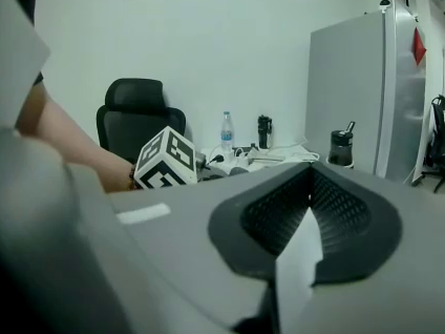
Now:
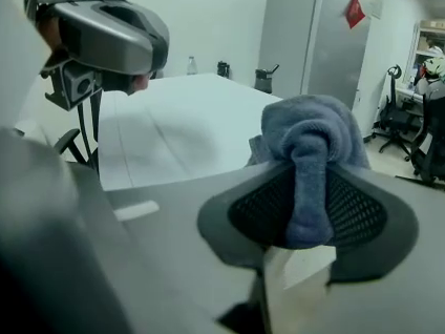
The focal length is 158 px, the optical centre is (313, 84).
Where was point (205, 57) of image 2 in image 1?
[242, 113]
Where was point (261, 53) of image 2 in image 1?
[310, 103]
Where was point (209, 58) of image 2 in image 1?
[248, 114]
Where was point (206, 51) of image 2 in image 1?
[243, 107]
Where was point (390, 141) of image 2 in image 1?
[443, 178]
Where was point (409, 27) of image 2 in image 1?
[439, 53]
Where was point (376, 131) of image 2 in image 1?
[424, 170]
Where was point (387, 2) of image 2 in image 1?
[423, 31]
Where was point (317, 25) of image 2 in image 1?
[394, 68]
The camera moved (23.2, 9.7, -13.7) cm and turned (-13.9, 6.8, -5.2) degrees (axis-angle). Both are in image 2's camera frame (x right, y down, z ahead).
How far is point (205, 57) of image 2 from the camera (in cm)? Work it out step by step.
In image 1: (242, 113)
Lens distortion: too large to triangulate
Depth ≈ 98.1 cm
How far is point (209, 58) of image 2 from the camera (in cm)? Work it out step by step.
In image 1: (248, 114)
Lens distortion: too large to triangulate
Depth ≈ 99.9 cm
